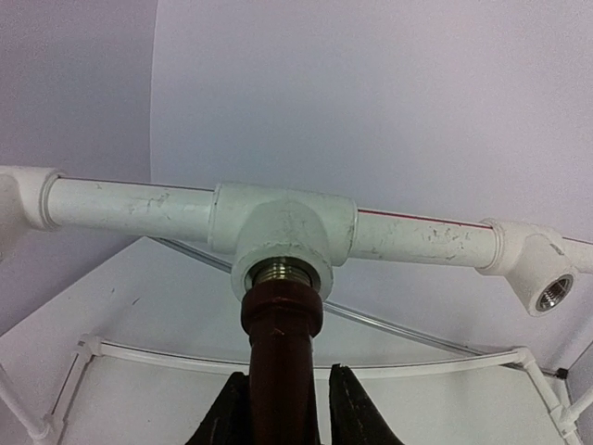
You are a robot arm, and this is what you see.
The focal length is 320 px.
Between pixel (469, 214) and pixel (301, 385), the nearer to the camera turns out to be pixel (301, 385).
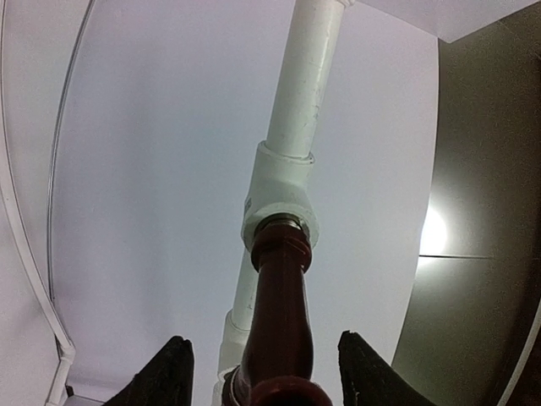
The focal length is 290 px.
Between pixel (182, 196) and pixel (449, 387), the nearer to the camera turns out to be pixel (182, 196).
